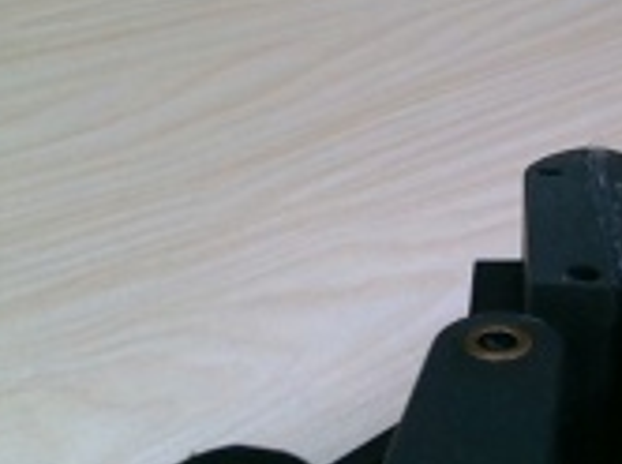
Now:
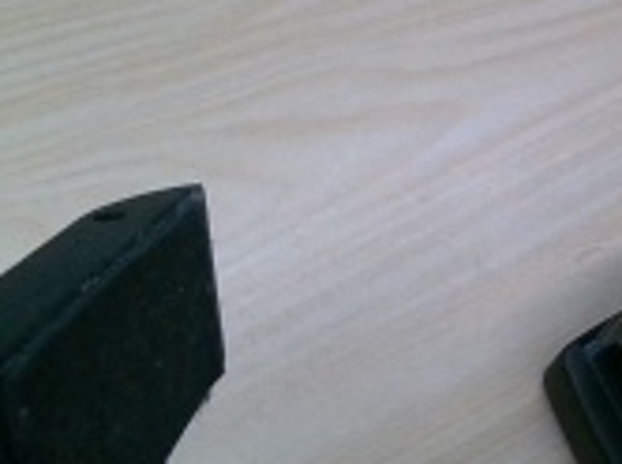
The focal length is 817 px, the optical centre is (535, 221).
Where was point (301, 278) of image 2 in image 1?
[310, 434]
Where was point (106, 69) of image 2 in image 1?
[147, 252]
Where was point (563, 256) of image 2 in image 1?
hidden
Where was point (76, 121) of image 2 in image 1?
[120, 299]
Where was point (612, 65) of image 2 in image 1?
hidden
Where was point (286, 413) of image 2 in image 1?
out of view
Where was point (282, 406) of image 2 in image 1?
out of view
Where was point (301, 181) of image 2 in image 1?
[312, 346]
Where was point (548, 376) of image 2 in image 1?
out of view
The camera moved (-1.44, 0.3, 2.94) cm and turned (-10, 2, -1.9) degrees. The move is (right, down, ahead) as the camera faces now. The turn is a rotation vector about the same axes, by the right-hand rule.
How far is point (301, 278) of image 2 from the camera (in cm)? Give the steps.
Same point in image 1: (310, 434)
Lens distortion: small
Without the rotation = (310, 434) rotated by (10, -2, 1.9) degrees = (281, 280)
Parallax in x = 281 - 301 = -20 px
Pixels from centre = 281 - 535 = -254 px
Depth = (focal length * move right - pixels from centre * move ahead) / parallax = (817 * (-1.44) - (-254) * 2.94) / (-20) = (-1176.48 - (-746.76)) / (-20) = -429.72 / (-20) = 21.5 cm
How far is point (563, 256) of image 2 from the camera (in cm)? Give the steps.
Same point in image 1: hidden, so can't triangulate
Estimated depth ≈ 22.8 cm
